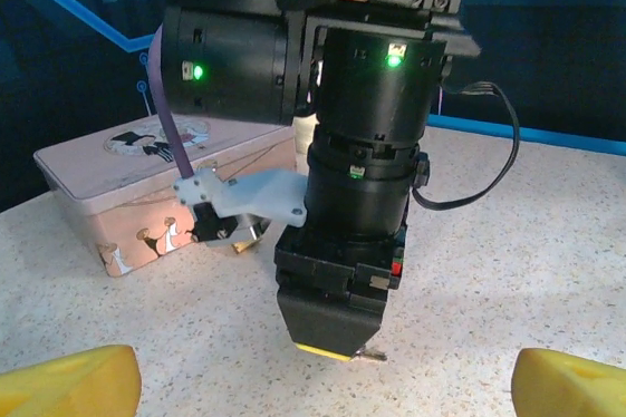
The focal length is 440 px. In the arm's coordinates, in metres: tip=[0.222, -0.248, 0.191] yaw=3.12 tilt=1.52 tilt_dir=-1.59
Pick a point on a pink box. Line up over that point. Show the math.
Pink box: at (95, 174)
Spot straight below the gripper: below the picture
Offset right in the picture ≈ -0.226 m
Offset up in the picture ≈ 0.307 m
Picture right, in the arm's axes = (cos(yaw), sin(yaw)) = (cos(3.12), sin(3.12)) = (-1.000, 0.022)
Picture up, in the arm's axes = (-sin(yaw), cos(yaw)) = (-0.022, -1.000)
Move = offset right × picture right + offset up × picture up = -0.226 × (-1.000, 0.022) + 0.307 × (-0.022, -1.000) = (0.219, -0.312) m
Target = tip + move = (0.222, -0.248) + (0.219, -0.312) = (0.441, -0.560) m
Length of the move = √(0.219² + (-0.312)²) = 0.381 m
Already lined up (within 0.02 m)? 0.381 ≥ 0.02, so no
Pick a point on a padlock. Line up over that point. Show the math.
Padlock: at (247, 238)
Spot straight below the gripper: below the picture
Offset right in the picture ≈ -0.051 m
Offset up in the picture ≈ 0.153 m
Picture right, in the arm's axes = (cos(yaw), sin(yaw)) = (cos(3.12), sin(3.12)) = (-1.000, 0.022)
Picture up, in the arm's axes = (-sin(yaw), cos(yaw)) = (-0.022, -1.000)
Move = offset right × picture right + offset up × picture up = -0.051 × (-1.000, 0.022) + 0.153 × (-0.022, -1.000) = (0.048, -0.154) m
Target = tip + move = (0.222, -0.248) + (0.048, -0.154) = (0.270, -0.402) m
Length of the move = √(0.048² + (-0.154)²) = 0.161 m
Already lined up (within 0.02 m)? 0.161 ≥ 0.02, so no
